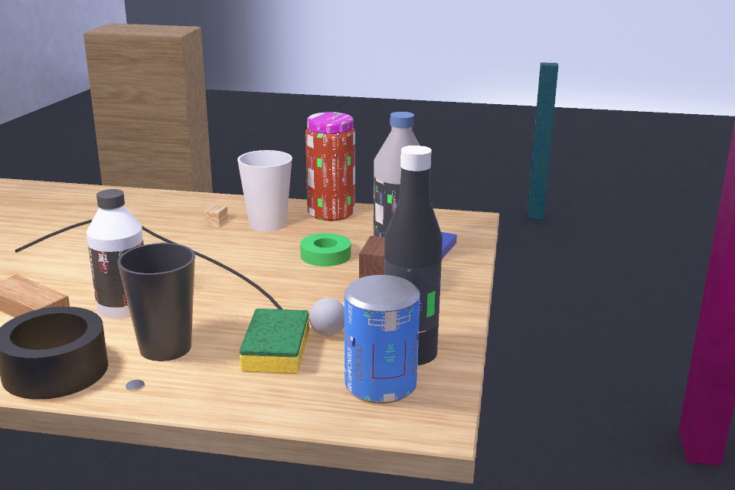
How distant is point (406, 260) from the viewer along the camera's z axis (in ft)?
2.893

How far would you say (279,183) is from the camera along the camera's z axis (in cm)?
123.1

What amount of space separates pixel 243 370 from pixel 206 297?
184mm

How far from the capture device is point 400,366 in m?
0.850

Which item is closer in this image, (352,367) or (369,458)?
(369,458)

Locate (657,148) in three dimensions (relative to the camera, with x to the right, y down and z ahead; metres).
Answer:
(1.539, -0.510, 4.631)

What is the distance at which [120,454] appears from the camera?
7.333 ft

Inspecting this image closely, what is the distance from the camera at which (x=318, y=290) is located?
1.091m

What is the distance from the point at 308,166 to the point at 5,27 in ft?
14.002

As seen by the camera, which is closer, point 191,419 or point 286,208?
point 191,419

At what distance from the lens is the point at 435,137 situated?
4.795m

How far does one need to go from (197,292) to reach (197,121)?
8.364 feet

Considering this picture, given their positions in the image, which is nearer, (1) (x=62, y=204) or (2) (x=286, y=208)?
(2) (x=286, y=208)

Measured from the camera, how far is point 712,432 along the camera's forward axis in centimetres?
216.9

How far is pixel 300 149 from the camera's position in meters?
4.578

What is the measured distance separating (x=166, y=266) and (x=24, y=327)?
6.27 inches

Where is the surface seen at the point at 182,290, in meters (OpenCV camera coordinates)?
(-0.192, 0.047, 0.908)
